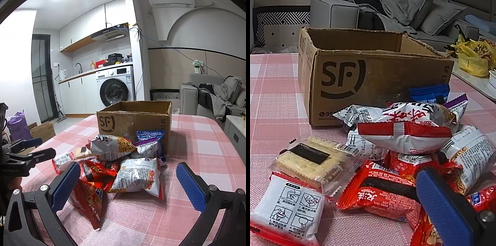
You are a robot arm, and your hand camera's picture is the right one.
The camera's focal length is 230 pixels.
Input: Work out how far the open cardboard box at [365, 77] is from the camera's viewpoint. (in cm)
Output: 32.3
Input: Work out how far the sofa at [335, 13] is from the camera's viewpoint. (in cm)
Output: 163.9
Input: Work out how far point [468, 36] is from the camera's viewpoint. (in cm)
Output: 207.3
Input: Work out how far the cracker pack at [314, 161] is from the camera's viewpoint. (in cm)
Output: 24.6
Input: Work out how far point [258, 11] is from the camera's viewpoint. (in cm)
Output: 204.0
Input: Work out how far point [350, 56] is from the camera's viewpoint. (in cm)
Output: 29.8
